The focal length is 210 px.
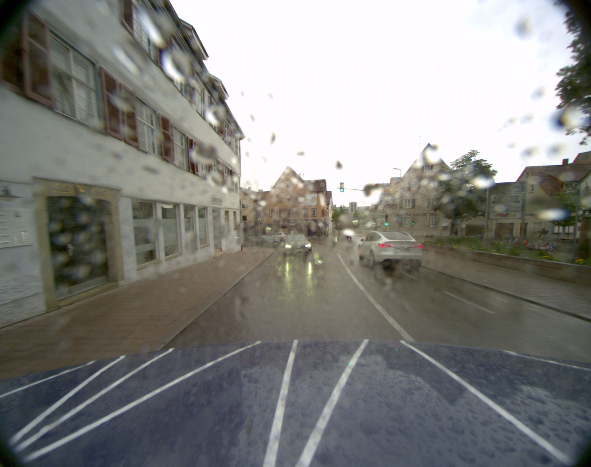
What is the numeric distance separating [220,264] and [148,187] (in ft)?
17.0

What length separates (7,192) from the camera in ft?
11.0

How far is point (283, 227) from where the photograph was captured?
162 ft

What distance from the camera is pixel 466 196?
50.7ft

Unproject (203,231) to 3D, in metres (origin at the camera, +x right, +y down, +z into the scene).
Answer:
(-5.00, -0.24, 11.19)

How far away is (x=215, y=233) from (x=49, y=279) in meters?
9.45

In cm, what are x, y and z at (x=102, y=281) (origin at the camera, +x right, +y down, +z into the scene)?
(-493, 114, 526)

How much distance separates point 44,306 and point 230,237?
11611mm

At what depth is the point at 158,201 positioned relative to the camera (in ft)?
23.2

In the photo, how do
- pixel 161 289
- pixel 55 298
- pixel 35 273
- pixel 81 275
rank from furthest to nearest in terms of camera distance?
pixel 161 289 → pixel 81 275 → pixel 55 298 → pixel 35 273

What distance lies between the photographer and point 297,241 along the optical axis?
14.5m

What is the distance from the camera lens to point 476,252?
10.6m

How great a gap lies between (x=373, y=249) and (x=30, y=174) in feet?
31.5

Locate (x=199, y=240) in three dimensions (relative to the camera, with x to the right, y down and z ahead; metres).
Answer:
(-4.86, 0.23, 10.37)

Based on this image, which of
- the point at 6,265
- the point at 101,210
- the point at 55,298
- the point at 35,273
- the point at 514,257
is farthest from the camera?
the point at 514,257

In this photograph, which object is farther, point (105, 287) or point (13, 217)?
point (105, 287)

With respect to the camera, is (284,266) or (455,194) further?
(455,194)

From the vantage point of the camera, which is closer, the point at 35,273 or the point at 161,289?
the point at 35,273

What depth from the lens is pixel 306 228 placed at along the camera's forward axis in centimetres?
4270

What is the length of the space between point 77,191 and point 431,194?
41826 mm

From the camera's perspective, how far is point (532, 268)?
6.81m

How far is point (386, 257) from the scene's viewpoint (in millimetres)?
7449

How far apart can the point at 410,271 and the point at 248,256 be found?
10070 millimetres
